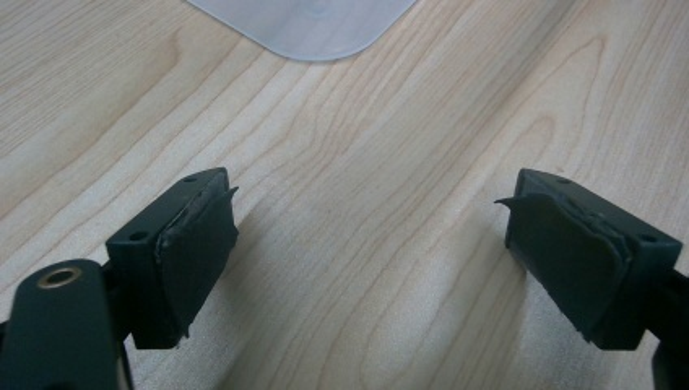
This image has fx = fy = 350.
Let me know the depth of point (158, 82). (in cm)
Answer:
12.4cm
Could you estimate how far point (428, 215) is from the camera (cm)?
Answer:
10.4cm
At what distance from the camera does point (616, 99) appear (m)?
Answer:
0.122m
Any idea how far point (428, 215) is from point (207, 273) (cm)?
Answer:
6.2cm
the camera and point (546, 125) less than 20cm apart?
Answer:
yes
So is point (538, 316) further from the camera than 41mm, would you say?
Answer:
yes
